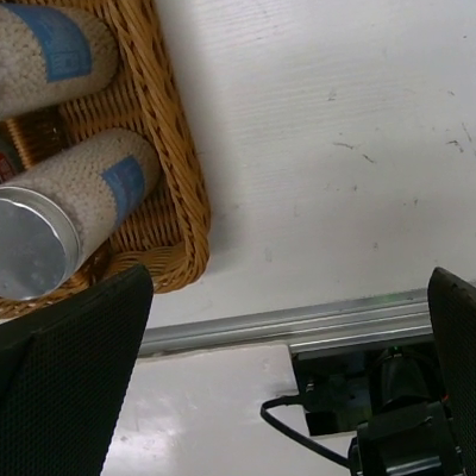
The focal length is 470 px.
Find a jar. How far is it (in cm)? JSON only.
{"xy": [2, 60], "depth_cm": 21.7}
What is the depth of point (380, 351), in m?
0.435
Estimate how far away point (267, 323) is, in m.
0.437
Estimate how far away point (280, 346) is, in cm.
44.0
